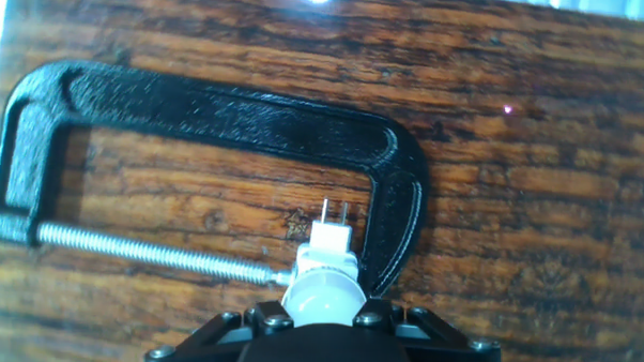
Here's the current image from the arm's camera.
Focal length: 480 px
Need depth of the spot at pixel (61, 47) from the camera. approx. 0.339 m
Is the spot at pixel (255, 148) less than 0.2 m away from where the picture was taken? no
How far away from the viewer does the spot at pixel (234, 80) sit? approx. 0.344 m
